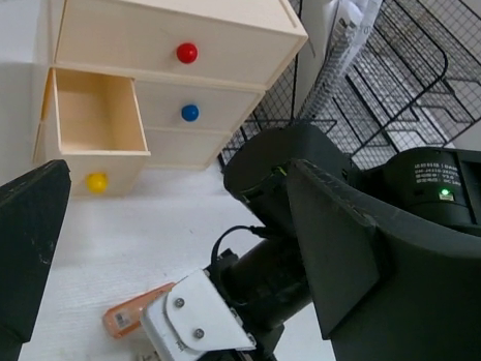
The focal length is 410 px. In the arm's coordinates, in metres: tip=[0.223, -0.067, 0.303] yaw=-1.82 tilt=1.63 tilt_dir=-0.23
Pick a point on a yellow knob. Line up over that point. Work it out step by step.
Yellow knob: at (97, 180)
Going straight down, the gripper lands at: (57, 357)
Gap right in the image: about -0.006 m (as if seen from straight overhead; perspective puts the point's pixel right of the landing spot)
Gap up in the image: about 0.106 m
Image right, in the arm's axes = (cos(yaw), sin(yaw)) = (cos(-1.82), sin(-1.82)) = (-0.247, -0.969)
Image up, in the arm's axes = (-sin(yaw), cos(yaw)) = (0.969, -0.247)
Move = gap right * image right + gap up * image up = -0.006 * (-0.247, -0.969) + 0.106 * (0.969, -0.247) = (0.104, -0.020) m
Target = tip + move = (0.223, -0.067) + (0.104, -0.020) = (0.327, -0.087) m
Length of the move = sqrt(0.104^2 + (-0.020)^2) = 0.106 m
Lined up to begin with (within 0.02 m)? 0.106 >= 0.02, so no
